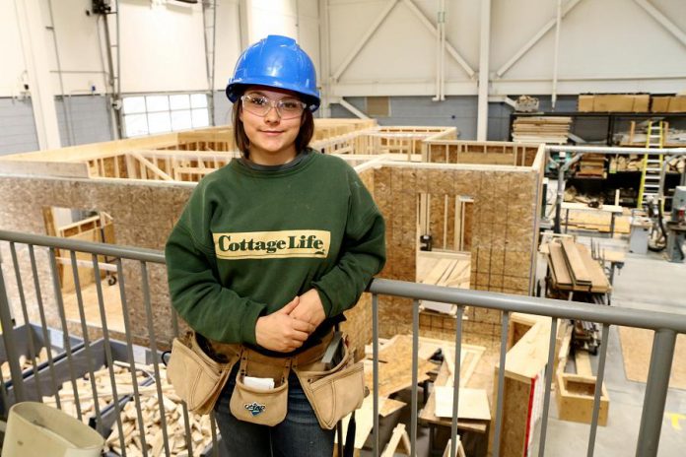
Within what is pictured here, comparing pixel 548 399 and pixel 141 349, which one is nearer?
pixel 548 399

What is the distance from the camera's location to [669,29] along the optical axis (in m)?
14.2

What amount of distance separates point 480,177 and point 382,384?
275 cm

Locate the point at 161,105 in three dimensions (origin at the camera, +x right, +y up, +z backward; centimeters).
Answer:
(-428, 288, -1236)

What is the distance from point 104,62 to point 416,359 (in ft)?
35.1

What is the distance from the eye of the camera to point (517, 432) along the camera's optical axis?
488 cm

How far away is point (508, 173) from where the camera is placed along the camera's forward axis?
6340 millimetres

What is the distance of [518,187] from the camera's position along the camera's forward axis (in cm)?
634

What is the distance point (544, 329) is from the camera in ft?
16.7

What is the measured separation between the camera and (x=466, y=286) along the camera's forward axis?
25.8 ft

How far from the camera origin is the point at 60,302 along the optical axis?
2.61 metres

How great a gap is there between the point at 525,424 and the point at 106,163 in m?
7.13

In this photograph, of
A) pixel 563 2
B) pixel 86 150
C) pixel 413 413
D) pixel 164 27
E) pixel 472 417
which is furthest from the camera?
pixel 563 2

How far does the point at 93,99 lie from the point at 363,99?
9.76 metres

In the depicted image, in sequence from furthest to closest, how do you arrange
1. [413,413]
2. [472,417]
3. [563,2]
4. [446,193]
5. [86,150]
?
[563,2] > [86,150] > [446,193] > [472,417] > [413,413]

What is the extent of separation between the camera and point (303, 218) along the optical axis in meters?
1.74

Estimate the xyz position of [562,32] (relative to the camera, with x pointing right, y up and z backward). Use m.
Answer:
(6.39, 5.73, -15.31)

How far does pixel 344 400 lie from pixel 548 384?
2.34 ft

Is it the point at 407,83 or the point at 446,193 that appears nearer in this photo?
the point at 446,193

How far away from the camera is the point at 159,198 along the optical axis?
6.12 meters

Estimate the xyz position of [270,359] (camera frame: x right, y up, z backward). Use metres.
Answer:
(-0.25, -0.46, -1.84)

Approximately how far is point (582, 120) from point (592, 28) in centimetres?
268

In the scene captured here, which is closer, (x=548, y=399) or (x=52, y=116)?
(x=548, y=399)
